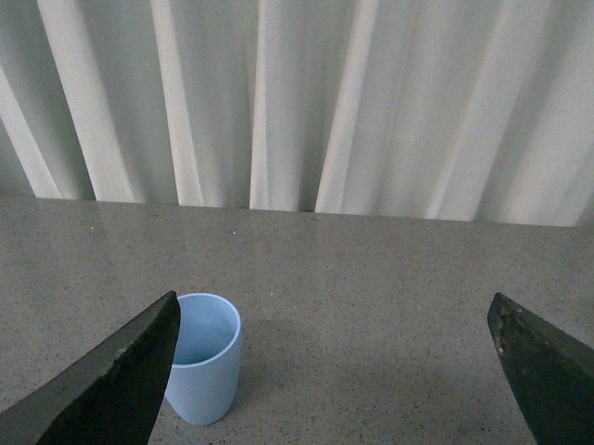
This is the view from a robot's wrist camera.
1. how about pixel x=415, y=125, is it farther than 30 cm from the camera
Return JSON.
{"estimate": true}
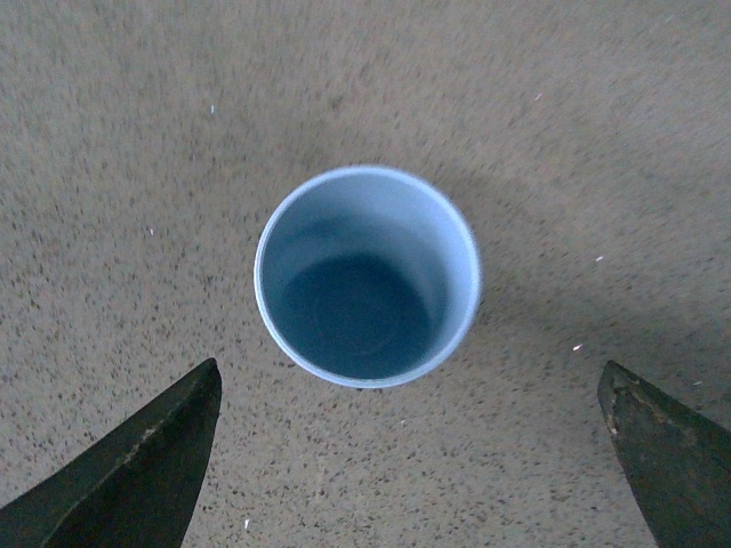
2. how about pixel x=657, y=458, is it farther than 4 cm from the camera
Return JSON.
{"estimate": true}
